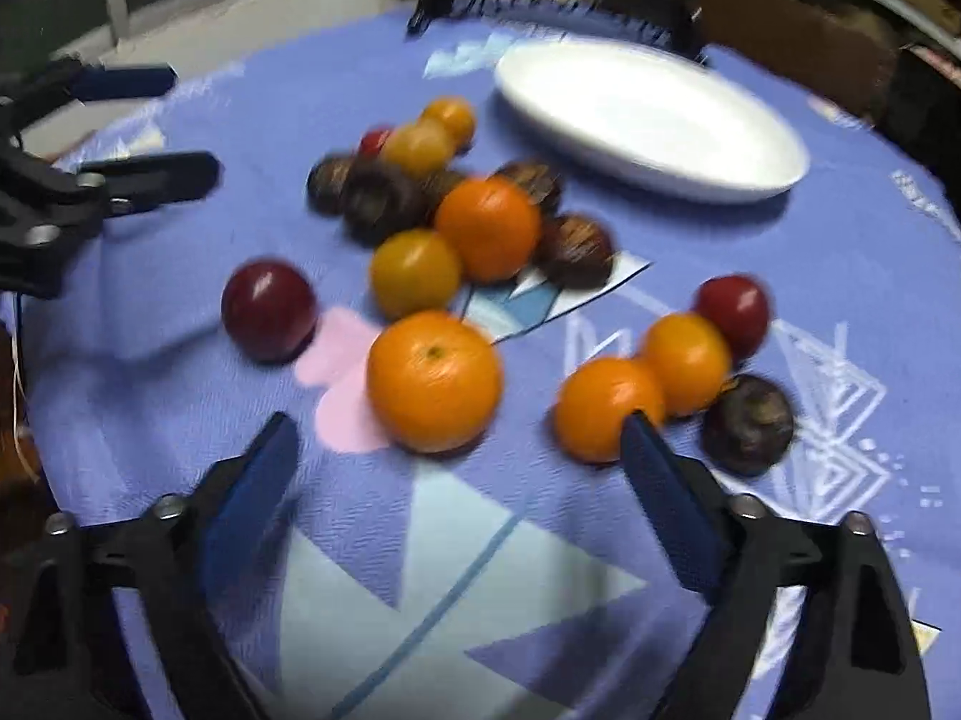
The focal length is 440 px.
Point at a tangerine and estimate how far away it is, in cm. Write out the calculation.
Position in the image: (431, 369)
Edge pixels: (369, 352), (493, 413)
Span in the image = sqrt((493 - 369)^2 + (413 - 352)^2) = 138 px
Physical span: about 4.3 cm
Distance = focal length * physical span / span in the image = 440 * 4.3 / 138 = 13.7 cm
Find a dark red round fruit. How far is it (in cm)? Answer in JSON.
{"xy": [269, 307], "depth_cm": 15.2}
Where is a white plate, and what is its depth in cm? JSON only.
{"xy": [655, 120], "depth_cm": 31.8}
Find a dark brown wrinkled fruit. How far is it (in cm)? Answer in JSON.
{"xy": [750, 423], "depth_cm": 13.2}
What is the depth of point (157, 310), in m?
0.18
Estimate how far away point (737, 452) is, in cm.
13.0
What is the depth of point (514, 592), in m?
0.11
